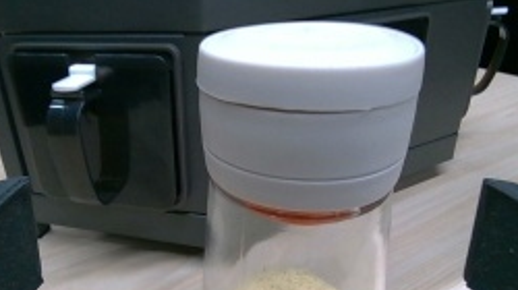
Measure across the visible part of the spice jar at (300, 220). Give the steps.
Actual span ≈ 3.4 cm
Edges: (208, 220), (388, 220)
Span in the image = 388 - 208 = 180 px
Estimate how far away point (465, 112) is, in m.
0.21
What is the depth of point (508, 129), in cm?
27.3
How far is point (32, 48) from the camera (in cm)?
14.2
